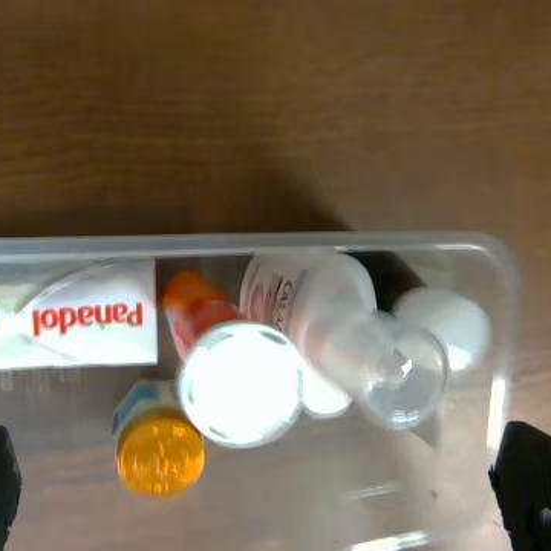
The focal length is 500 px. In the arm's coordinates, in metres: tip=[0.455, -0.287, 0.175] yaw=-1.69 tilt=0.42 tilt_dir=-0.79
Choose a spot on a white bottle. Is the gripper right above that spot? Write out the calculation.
White bottle: at (377, 358)
Going straight down, the gripper lands at: (217, 382)
Offset right in the picture: about 0.048 m
Offset up in the picture: about 0.003 m
Picture right, in the arm's axes = (cos(yaw), sin(yaw)) = (cos(-1.69), sin(-1.69)) = (-0.119, -0.993)
Picture up, in the arm's axes = (-sin(yaw), cos(yaw)) = (0.993, -0.119)
Move = offset right * picture right + offset up * picture up = 0.048 * (-0.119, -0.993) + 0.003 * (0.993, -0.119) = (-0.003, -0.048) m
New position = tip + move = (0.455, -0.287) + (-0.003, -0.048) = (0.452, -0.335) m
Distance to move = sqrt((-0.003)^2 + (-0.048)^2) = 0.048 m
Lined up (within 0.02 m)? 0.048 >= 0.02, so no
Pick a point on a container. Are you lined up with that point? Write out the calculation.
Container: at (349, 484)
Going straight down, the gripper lands at: (217, 382)
Offset right in the picture: about 0.111 m
Offset up in the picture: about -0.127 m
Picture right, in the arm's axes = (cos(yaw), sin(yaw)) = (cos(-1.69), sin(-1.69)) = (-0.119, -0.993)
Picture up, in the arm's axes = (-sin(yaw), cos(yaw)) = (0.993, -0.119)
Move = offset right * picture right + offset up * picture up = 0.111 * (-0.119, -0.993) + (-0.127) * (0.993, -0.119) = (-0.139, -0.095) m
New position = tip + move = (0.455, -0.287) + (-0.139, -0.095) = (0.316, -0.382) m
Distance to move = sqrt((-0.139)^2 + (-0.095)^2) = 0.168 m
Lined up (within 0.02 m)? 0.168 >= 0.02, so no
